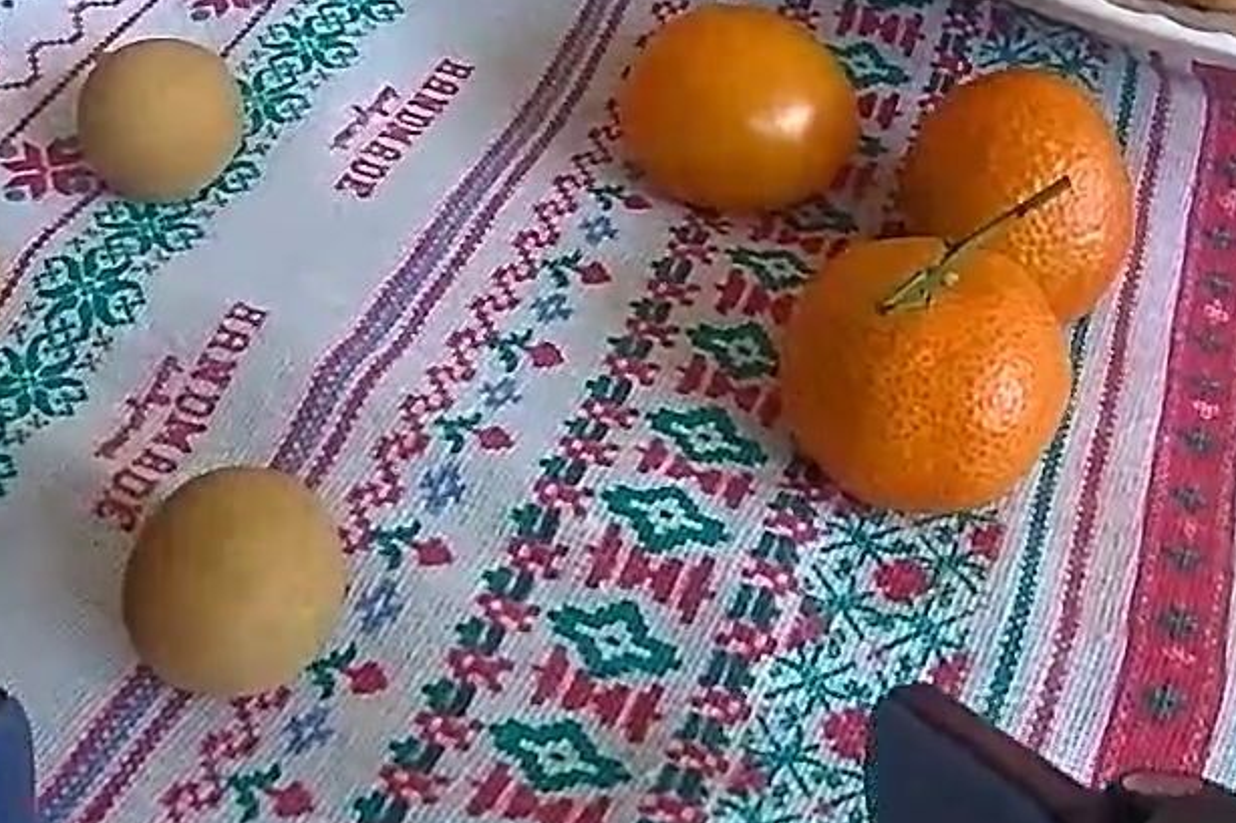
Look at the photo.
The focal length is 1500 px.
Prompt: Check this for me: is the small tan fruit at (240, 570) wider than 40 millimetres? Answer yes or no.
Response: no

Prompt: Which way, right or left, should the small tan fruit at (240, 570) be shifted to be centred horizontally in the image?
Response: right

